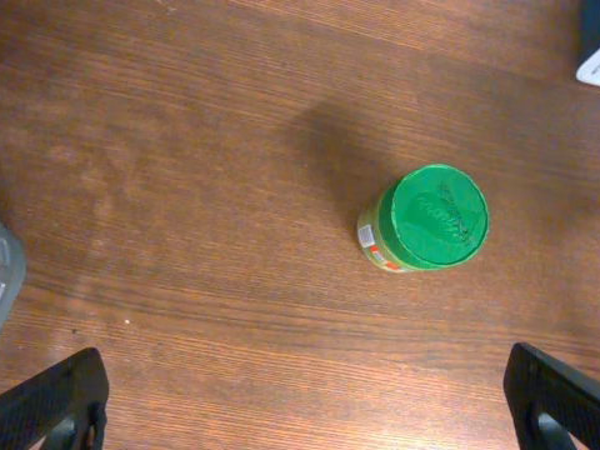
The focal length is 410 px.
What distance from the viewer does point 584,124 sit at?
1.236 feet

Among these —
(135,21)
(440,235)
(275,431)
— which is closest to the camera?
(440,235)

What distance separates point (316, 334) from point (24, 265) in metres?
0.22

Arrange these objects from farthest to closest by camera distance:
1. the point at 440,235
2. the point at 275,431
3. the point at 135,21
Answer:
the point at 135,21 > the point at 275,431 > the point at 440,235

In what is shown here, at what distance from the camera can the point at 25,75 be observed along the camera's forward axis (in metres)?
0.33

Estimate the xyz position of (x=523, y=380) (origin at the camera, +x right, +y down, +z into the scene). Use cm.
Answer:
(4.9, 3.4, 8.7)

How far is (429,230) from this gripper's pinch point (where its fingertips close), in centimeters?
18.0

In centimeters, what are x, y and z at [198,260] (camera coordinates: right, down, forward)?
(-7.9, 2.8, 31.7)

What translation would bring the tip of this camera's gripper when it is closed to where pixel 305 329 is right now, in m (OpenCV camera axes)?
(0.003, 0.048, 0.222)

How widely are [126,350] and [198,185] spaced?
0.443 feet

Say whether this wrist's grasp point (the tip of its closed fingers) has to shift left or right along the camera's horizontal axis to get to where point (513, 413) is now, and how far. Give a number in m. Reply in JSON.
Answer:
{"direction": "right", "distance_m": 0.048}

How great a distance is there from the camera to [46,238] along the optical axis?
1.007ft

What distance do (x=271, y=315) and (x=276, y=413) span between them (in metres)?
0.07

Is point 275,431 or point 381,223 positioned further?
point 275,431

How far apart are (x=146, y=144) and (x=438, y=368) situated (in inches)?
11.63

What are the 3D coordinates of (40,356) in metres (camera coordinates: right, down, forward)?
(-0.186, 0.095, 0.293)

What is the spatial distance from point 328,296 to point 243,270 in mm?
70

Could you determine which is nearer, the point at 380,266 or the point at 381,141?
the point at 380,266

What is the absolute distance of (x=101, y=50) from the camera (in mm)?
335

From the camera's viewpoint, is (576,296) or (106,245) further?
(576,296)

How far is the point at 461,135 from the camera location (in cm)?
36.0

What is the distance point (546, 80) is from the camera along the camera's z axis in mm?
380

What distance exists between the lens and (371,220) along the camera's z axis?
287 millimetres

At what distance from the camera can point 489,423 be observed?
1.057 feet

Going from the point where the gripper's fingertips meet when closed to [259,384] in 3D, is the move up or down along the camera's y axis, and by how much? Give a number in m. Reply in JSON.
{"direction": "down", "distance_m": 0.087}

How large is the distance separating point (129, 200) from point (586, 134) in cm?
41.4

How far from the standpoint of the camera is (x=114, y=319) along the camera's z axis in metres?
0.30
